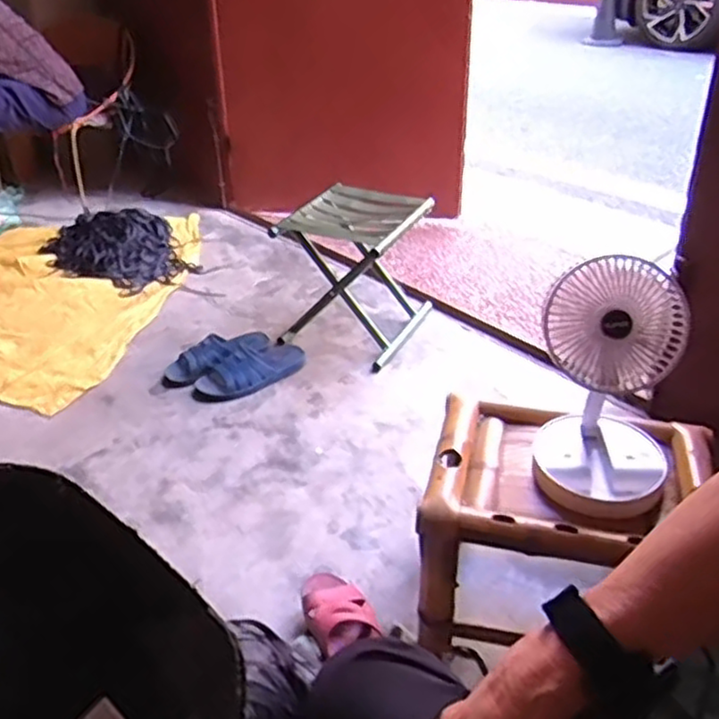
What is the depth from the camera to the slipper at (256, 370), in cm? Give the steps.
Opposite edges: (194, 397), (298, 346)
Real size across the view ≈ 24.8 cm
Size in pixels = sqrt((298 - 194)^2 + (397 - 346)^2) = 116 px
Focal length ≈ 710 px
Depth = focal length * real size / size in pixels = 710 * 24.8 / 116 = 151.8 cm
